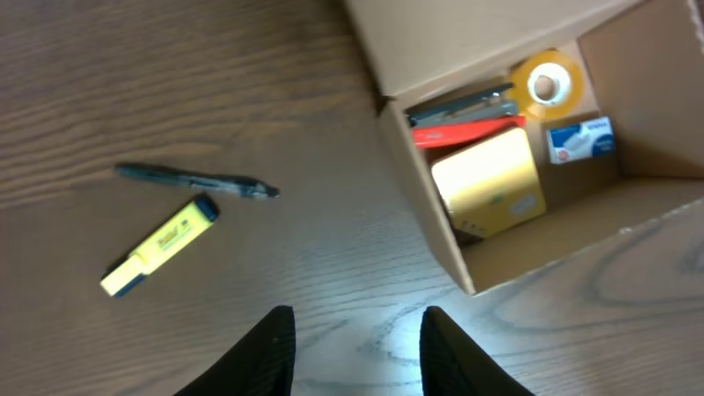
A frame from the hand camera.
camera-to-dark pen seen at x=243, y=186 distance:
309 mm
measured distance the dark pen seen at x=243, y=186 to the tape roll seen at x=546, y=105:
265 mm
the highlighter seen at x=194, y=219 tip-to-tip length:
119 mm
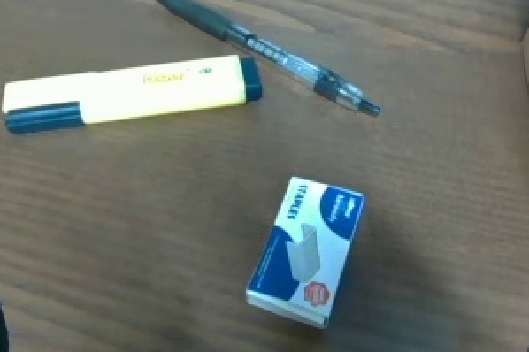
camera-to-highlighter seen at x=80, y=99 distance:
258 mm
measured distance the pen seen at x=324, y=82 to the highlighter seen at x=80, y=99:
114 mm
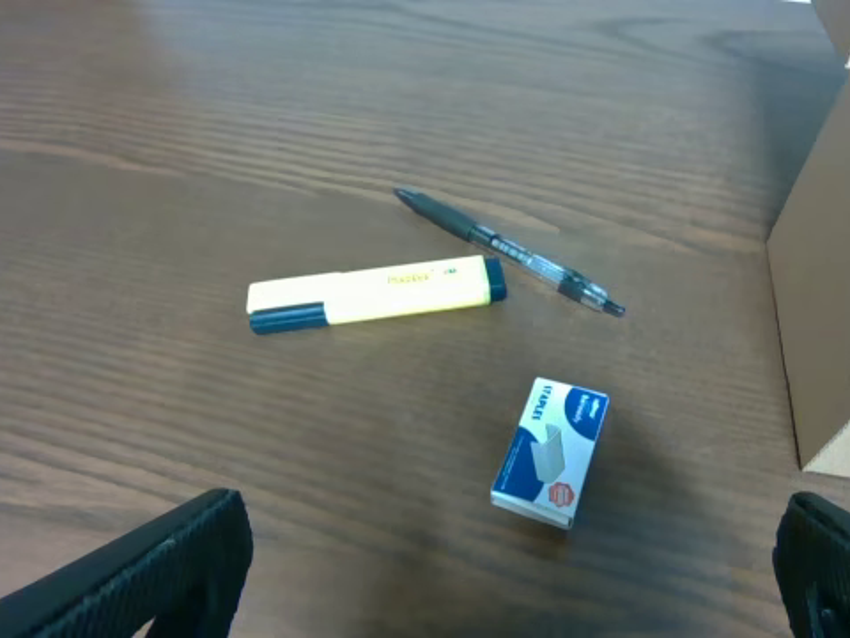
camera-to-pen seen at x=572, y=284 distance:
279 mm
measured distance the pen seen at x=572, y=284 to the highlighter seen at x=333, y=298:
112 mm
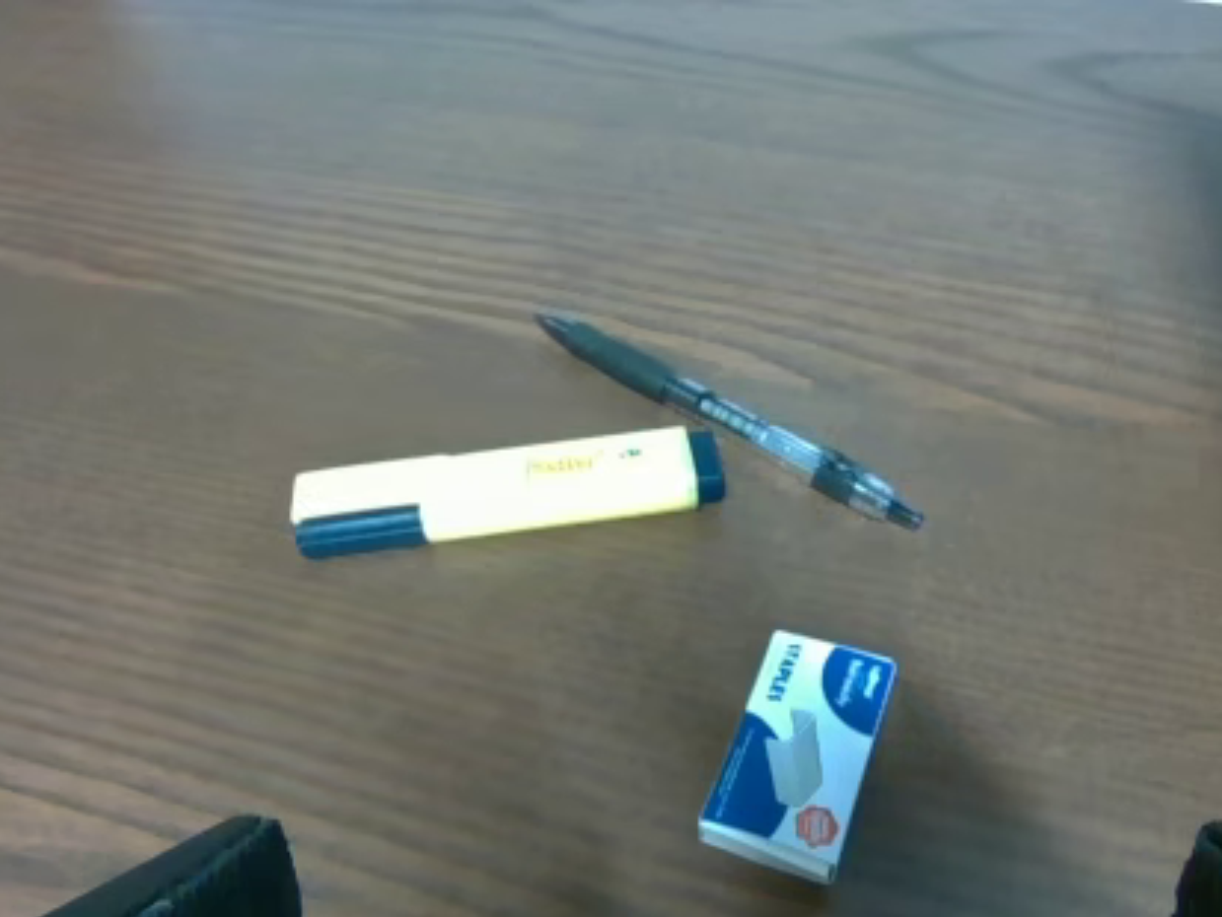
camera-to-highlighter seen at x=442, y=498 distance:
259 mm
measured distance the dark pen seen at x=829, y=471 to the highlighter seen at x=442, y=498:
109 mm
